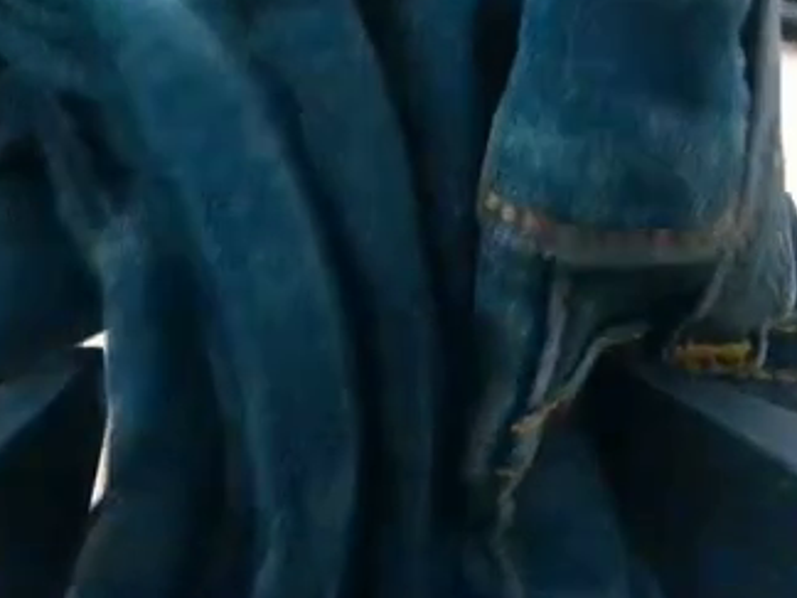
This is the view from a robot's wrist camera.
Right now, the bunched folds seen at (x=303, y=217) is 0.034 metres from the gripper tips.
